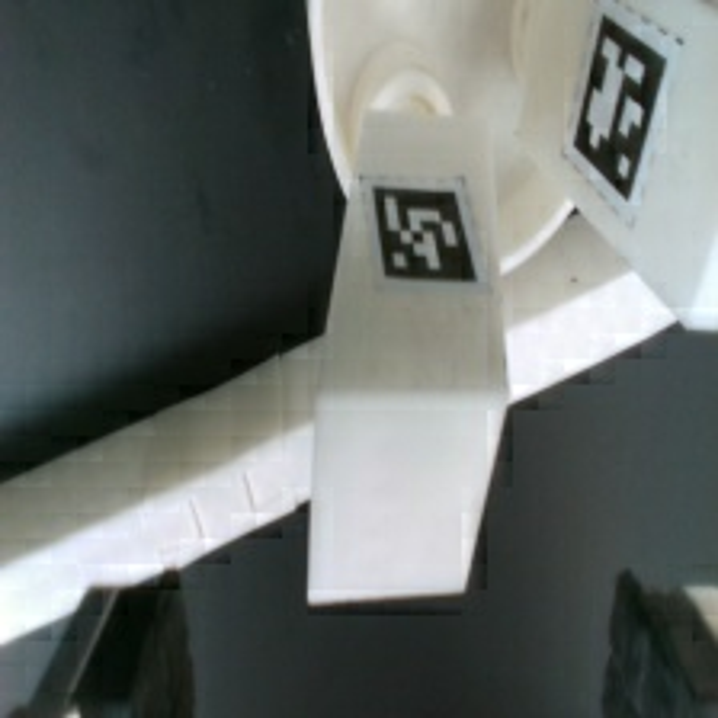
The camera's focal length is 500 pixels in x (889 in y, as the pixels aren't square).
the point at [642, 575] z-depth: 11.7 inches
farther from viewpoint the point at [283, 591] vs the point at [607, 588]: the point at [607, 588]
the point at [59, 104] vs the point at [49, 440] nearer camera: the point at [59, 104]
